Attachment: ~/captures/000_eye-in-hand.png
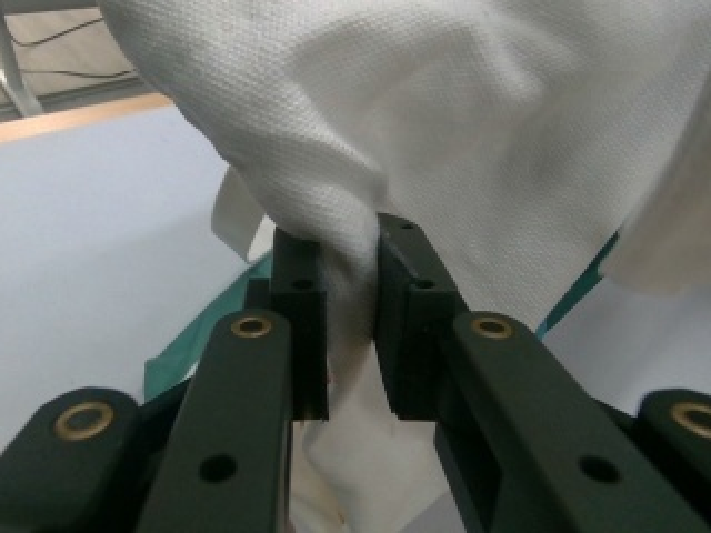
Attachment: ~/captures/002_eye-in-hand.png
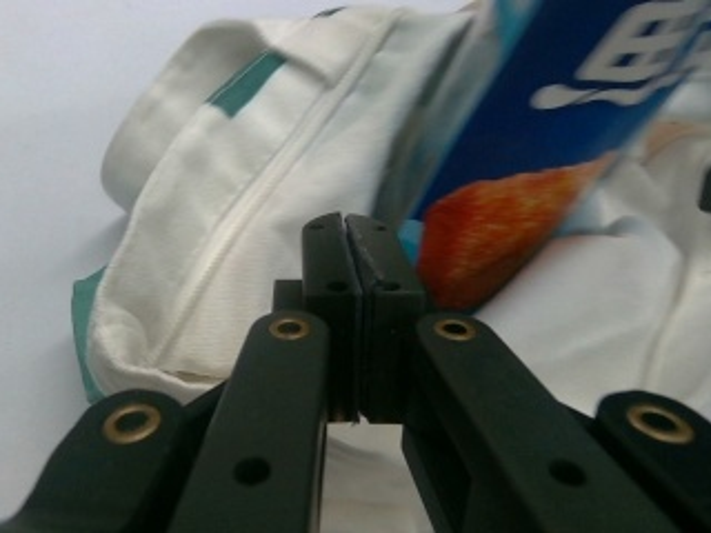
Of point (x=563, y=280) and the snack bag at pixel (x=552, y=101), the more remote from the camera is point (x=563, y=280).
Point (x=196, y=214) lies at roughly 13.7cm from the camera.
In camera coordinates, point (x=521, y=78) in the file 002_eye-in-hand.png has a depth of 11.7cm.
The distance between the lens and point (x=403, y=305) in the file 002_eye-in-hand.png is 8.5cm.
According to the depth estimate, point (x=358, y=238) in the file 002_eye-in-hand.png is 10.7cm from the camera.
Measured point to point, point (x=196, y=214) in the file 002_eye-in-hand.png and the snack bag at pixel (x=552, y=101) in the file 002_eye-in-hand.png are 10.0cm apart.
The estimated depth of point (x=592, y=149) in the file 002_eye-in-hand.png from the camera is 14.8cm.
